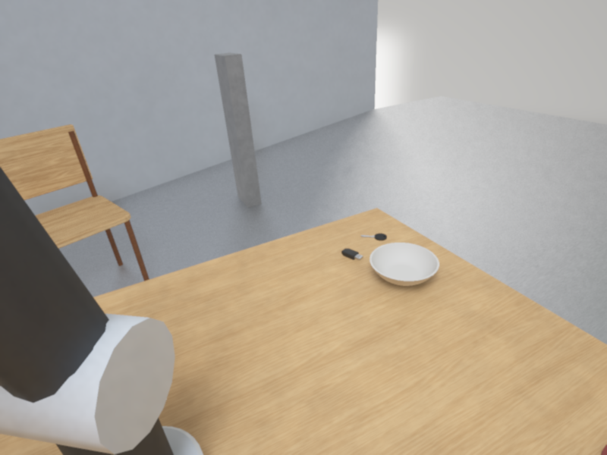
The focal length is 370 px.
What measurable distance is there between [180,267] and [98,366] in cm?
206.8

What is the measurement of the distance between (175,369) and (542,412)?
1.471 feet

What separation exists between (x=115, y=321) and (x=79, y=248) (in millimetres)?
2603

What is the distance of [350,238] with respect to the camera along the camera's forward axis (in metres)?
0.765

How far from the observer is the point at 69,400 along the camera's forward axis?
0.730ft

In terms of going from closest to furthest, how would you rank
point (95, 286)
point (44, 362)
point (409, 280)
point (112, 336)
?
point (44, 362)
point (112, 336)
point (409, 280)
point (95, 286)

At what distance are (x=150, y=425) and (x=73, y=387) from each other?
75mm

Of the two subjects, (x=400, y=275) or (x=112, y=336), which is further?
(x=400, y=275)

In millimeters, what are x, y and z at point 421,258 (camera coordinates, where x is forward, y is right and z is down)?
(659, 210, 55)

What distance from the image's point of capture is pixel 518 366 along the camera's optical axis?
469mm

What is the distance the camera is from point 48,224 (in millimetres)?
1766

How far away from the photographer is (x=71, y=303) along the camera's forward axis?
8.54 inches

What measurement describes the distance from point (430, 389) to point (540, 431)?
11.5cm

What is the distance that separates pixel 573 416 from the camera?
40.8cm

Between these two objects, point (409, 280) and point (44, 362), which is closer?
point (44, 362)

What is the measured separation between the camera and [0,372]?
20.4 centimetres

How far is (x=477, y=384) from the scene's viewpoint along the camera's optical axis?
450 mm

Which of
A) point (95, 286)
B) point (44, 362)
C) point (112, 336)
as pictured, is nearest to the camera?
point (44, 362)

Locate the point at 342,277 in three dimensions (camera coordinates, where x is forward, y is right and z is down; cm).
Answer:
(65.1, 6.9, 8.9)

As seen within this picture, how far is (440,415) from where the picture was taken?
419 millimetres

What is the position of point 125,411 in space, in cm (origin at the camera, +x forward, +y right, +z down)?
(24.6, -11.8, 12.2)

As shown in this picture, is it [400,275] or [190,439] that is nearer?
[190,439]

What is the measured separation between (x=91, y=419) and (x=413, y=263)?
552mm
